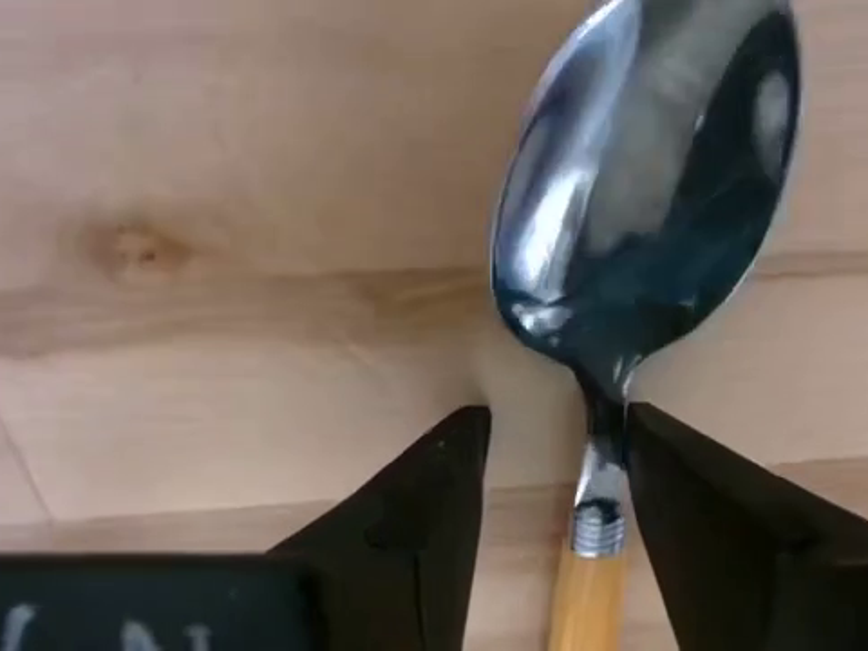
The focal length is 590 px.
(1) How far is the spoon at <653, 163> from where the fingertips are?
1. 26 mm
2. 52 mm
Solution: 2
